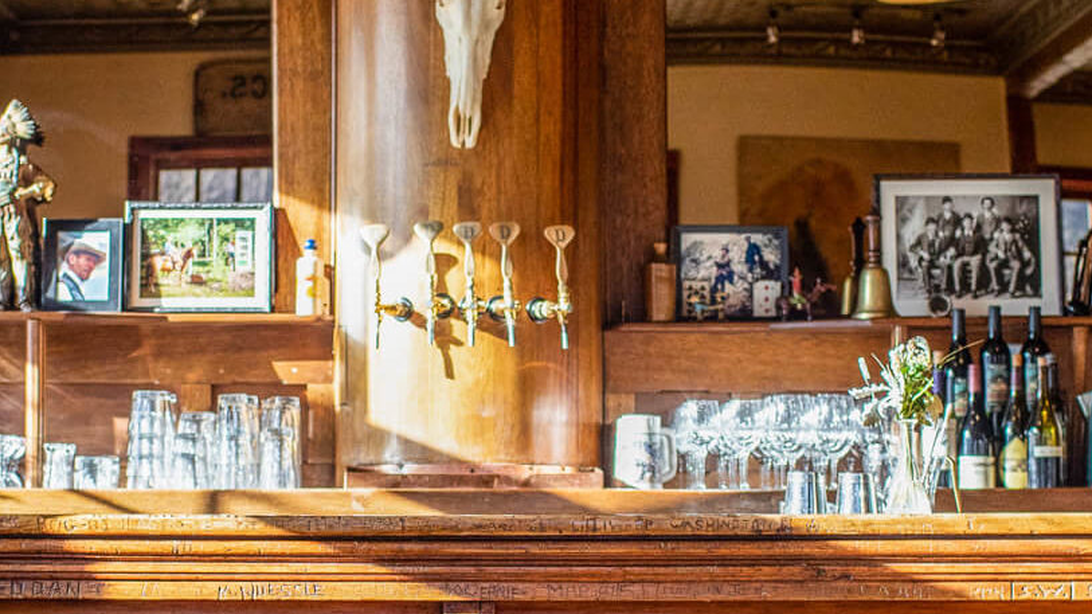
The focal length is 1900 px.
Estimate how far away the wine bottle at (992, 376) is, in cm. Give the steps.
Edge pixels: (1000, 307), (994, 433)
Physical size ≈ 30.6 cm
Size in the image = sqrt((1000 - 994)^2 + (433 - 307)^2) = 126 px
Distance from the camera = focal length * physical size / size in the image = 1900 * 30.6 / 126 = 461.4 cm
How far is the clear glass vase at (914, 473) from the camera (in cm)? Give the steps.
Edge pixels: (918, 422), (909, 515)
Physical size ≈ 14.4 cm
Size in the image = sqrt((918 - 909)^2 + (515 - 422)^2) = 93 px
Distance from the camera = focal length * physical size / size in the image = 1900 * 14.4 / 93 = 294.2 cm
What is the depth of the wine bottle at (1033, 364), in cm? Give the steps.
Edge pixels: (1034, 307), (1034, 408)
Physical size ≈ 24.6 cm
Size in the image = 408 - 307 = 101 px
Distance from the camera = focal length * physical size / size in the image = 1900 * 24.6 / 101 = 462.8 cm
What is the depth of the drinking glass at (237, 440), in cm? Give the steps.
Edge pixels: (238, 392), (237, 489)
Physical size ≈ 22.8 cm
Size in the image = sqrt((238 - 237)^2 + (489 - 392)^2) = 97 px
Distance from the camera = focal length * physical size / size in the image = 1900 * 22.8 / 97 = 446.6 cm
